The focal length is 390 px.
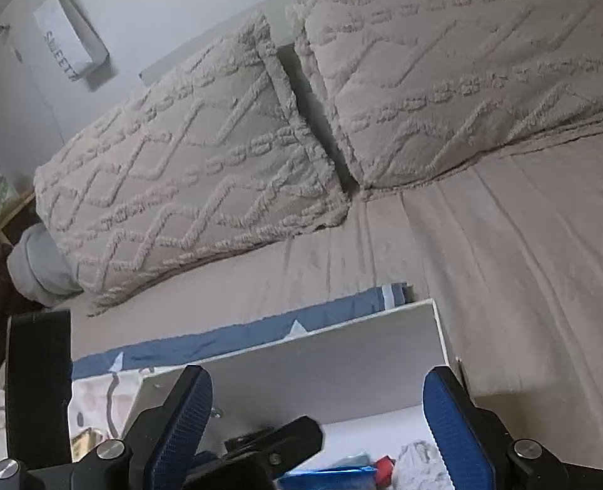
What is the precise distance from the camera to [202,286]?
0.680m

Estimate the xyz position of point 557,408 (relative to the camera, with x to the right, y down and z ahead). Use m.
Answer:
(0.199, 0.124, 0.233)

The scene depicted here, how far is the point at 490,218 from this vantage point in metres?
0.455

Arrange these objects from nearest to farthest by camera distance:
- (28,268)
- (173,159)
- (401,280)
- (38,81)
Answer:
(401,280) < (173,159) < (28,268) < (38,81)

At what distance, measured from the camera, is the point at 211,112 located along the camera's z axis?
630mm

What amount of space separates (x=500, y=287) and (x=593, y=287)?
101mm

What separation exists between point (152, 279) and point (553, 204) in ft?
2.436

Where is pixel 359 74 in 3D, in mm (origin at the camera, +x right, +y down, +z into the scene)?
(87, -265, 552)

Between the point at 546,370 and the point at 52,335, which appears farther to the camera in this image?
the point at 546,370

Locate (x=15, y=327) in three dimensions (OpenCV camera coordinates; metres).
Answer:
(-0.109, 0.029, 0.115)

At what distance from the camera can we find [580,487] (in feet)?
0.185

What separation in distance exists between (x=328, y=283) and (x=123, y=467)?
45.2 cm

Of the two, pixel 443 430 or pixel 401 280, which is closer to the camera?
pixel 443 430

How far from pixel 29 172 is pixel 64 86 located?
43.0 cm

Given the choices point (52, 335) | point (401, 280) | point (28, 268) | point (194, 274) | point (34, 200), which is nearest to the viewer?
point (52, 335)

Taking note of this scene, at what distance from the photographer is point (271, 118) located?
24.76 inches

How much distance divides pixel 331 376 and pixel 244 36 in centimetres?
57.7

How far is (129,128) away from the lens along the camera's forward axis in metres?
0.678

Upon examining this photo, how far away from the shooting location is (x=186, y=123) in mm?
642

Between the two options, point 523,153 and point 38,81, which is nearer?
point 523,153

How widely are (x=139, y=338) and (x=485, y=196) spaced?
613mm

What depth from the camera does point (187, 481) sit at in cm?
10.7

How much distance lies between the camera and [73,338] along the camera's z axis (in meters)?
0.781
